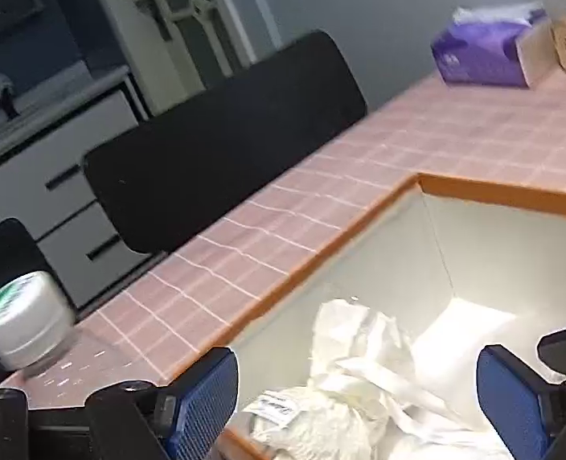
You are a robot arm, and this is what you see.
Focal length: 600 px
The 3D distance between the spot at pixel <325, 39> and the spot at pixel <188, 185> comes to 30.6 cm.
The distance from the spot at pixel <6, 325> to the spot at pixel <326, 27> is 108.2 cm.
Straight-line distance, the spot at pixel <335, 379> to the spot at pixel <6, 94>: 233.8 cm.
Weighing the spot at pixel <325, 39> against the spot at pixel <335, 379> for camera distance, the nearer is the spot at pixel <335, 379>.
